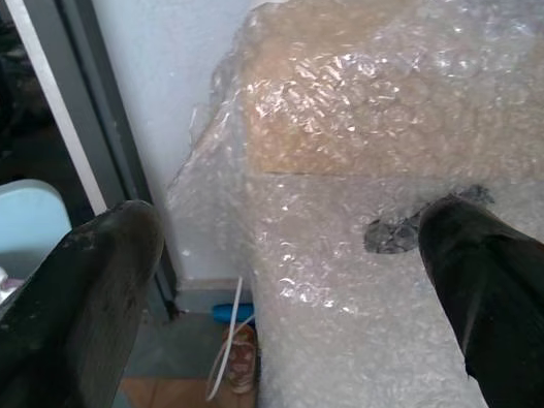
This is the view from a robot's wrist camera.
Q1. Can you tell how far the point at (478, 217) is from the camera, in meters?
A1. About 0.087 meters from the camera.

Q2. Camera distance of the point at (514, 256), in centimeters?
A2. Depth: 7.1 centimeters.

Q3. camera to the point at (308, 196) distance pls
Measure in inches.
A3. 7.2 inches.

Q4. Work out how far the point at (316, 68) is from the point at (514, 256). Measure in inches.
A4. approx 4.3 inches

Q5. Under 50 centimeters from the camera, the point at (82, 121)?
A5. no

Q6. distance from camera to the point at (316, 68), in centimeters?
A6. Estimated at 16.0 centimeters.

